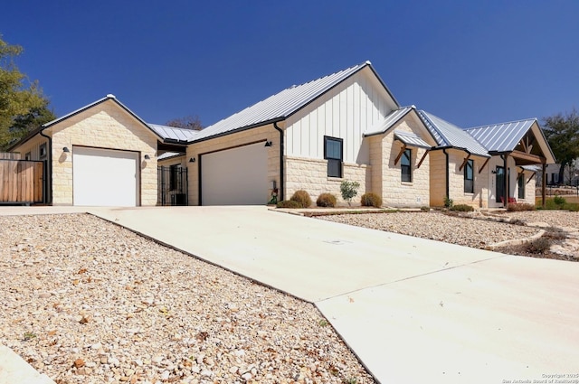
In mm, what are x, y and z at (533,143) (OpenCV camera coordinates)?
(16558, -3318, 26094)

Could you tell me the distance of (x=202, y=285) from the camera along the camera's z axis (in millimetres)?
4715

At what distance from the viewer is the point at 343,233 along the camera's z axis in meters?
8.79

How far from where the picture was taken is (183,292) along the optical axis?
4.43 m

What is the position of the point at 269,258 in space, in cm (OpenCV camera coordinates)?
(-33, 107, 614)

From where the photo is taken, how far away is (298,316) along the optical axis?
397 cm

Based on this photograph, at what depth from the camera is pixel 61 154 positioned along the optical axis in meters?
14.5

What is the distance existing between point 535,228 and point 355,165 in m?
7.26

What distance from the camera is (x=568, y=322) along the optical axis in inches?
156

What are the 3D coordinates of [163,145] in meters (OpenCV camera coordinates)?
(-6.24, -2.33, 19.00)

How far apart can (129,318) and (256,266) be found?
7.31 ft

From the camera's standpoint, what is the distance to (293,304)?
428cm

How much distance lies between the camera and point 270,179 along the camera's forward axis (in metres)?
14.6

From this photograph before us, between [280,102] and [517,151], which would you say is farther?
[517,151]

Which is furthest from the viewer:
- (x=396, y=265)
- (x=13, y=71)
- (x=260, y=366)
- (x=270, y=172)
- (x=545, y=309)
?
(x=13, y=71)

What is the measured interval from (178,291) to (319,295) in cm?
165

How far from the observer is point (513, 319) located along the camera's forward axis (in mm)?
4012

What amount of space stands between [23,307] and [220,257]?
2.74 m

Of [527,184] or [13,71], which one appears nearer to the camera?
[13,71]

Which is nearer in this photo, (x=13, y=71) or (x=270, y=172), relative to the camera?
(x=270, y=172)

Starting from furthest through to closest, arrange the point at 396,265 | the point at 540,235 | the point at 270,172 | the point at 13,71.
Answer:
1. the point at 13,71
2. the point at 270,172
3. the point at 540,235
4. the point at 396,265

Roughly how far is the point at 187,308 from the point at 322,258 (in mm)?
2839

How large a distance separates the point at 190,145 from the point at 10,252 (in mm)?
14287
